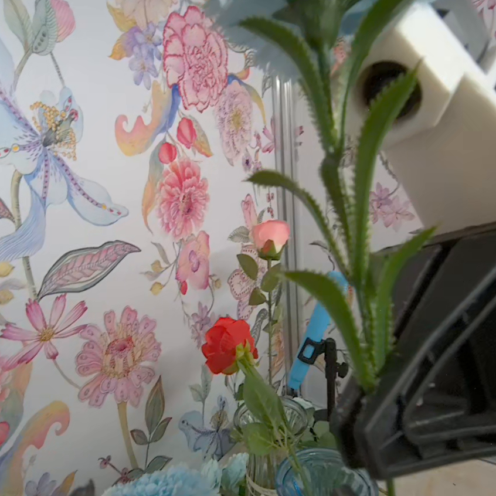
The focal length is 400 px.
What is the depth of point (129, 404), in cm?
59.1
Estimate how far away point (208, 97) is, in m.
0.675
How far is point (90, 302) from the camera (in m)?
0.524
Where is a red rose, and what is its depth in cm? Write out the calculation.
Position in the image: (228, 337)
Edges: (219, 318), (235, 371)
Apparent size = √((235 − 219)² + (371 − 318)²) = 55 px
True size ≈ 6.8 cm
Depth = focal length × true size / apparent size = 400 × 6.8 / 55 = 49.5 cm
